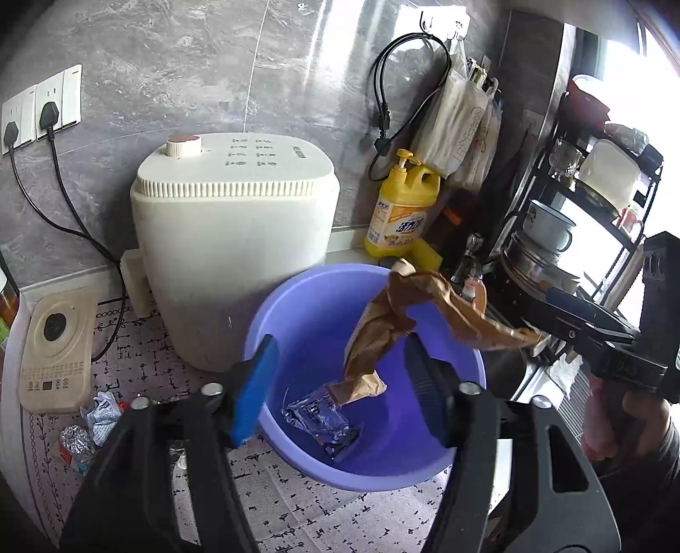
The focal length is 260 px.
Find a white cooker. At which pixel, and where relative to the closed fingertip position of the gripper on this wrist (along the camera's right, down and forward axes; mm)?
(230,238), offset (-82, -61, 53)

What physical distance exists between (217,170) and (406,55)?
0.430 m

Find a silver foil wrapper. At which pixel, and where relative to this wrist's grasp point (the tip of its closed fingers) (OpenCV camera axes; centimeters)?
(323,421), offset (-1.8, 13.3, 13.1)

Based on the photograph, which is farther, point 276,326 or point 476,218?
point 476,218

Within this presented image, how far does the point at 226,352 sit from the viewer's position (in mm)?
269

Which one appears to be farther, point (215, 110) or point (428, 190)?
point (428, 190)

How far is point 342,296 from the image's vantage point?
0.262 metres

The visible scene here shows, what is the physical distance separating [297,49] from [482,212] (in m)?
0.547

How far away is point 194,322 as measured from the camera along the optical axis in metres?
0.228

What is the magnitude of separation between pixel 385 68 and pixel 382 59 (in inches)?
0.83

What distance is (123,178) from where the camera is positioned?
0.268 metres

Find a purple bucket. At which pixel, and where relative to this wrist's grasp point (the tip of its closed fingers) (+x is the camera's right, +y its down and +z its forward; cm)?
(298,314), offset (-3.8, 0.4, 10.9)

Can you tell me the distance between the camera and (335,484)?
11.6cm

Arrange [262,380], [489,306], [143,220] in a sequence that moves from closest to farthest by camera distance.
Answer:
[262,380] → [143,220] → [489,306]

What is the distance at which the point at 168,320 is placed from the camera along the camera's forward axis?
0.239m

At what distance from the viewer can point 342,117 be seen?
39.6cm

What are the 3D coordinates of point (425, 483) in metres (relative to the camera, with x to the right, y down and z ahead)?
(0.107, 0.262, 0.234)

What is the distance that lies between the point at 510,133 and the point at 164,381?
84.7 centimetres

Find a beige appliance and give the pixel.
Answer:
(55, 348)

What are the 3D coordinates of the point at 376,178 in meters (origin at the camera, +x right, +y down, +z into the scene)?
(0.078, -0.195, 0.515)

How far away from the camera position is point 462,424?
0.206 feet
